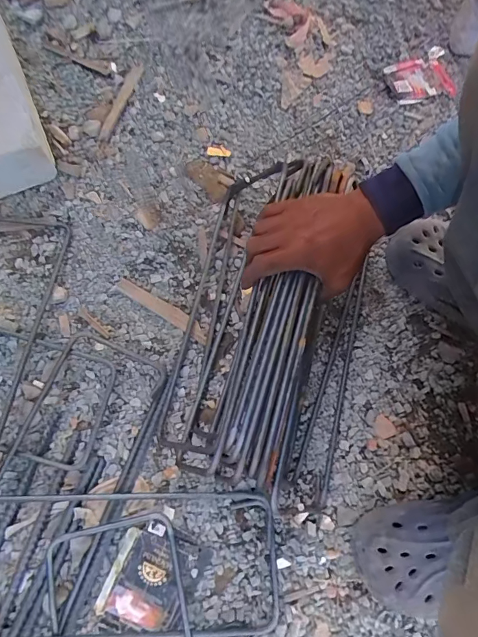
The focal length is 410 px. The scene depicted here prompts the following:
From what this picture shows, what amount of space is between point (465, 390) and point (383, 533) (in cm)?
21.6

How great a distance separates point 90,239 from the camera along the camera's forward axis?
58.3 centimetres

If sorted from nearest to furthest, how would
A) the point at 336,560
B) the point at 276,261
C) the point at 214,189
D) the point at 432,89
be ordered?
1. the point at 276,261
2. the point at 336,560
3. the point at 214,189
4. the point at 432,89

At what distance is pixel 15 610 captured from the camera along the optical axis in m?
0.42

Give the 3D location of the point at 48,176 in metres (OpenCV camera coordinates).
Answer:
(-0.282, -0.210, 0.603)

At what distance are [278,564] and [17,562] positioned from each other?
0.28 m

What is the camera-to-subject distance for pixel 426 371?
0.53 metres

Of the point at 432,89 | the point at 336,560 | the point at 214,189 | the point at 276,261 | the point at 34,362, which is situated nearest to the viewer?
the point at 276,261

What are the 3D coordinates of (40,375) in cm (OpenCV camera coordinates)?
(-24.7, 7.0, 50.8)

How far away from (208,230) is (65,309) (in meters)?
0.22

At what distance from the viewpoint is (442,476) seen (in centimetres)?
48.7

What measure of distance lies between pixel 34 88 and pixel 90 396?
541 millimetres

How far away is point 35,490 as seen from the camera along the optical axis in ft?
1.54

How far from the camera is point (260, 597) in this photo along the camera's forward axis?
43.9cm

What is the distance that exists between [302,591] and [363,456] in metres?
0.16

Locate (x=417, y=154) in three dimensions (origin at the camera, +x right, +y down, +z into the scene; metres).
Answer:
(0.172, -0.158, 0.394)

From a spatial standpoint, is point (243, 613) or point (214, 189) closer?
point (243, 613)

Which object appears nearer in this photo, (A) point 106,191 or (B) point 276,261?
(B) point 276,261

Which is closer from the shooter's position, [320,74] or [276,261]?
[276,261]

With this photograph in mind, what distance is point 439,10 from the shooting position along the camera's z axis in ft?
2.54

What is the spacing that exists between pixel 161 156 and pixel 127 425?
401mm

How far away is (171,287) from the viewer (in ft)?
1.83

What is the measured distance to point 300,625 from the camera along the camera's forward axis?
431 mm
